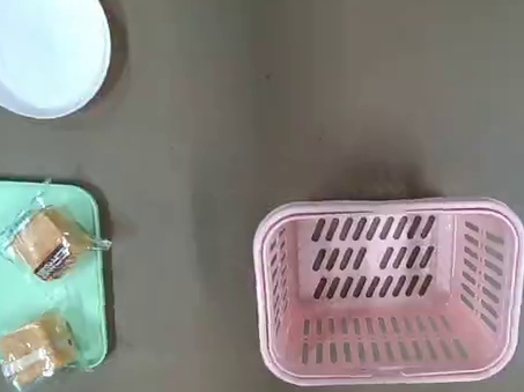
the emptied small pink basket distance from lens: 61.9 centimetres
the emptied small pink basket measured length: 27.2 centimetres
